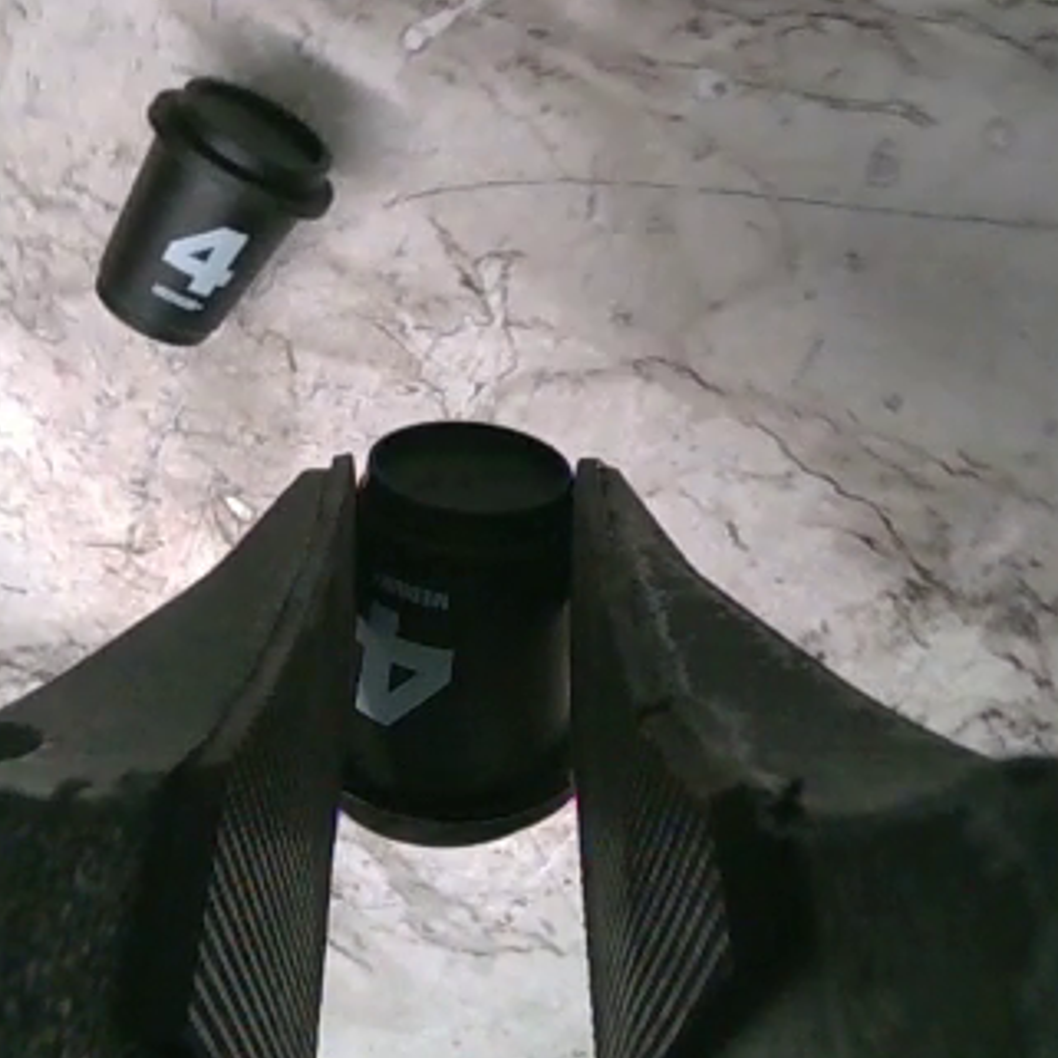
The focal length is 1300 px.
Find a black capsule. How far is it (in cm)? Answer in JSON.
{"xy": [456, 687], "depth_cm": 14.1}
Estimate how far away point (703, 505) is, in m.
0.258
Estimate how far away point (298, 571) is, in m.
0.107
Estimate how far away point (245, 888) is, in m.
0.070
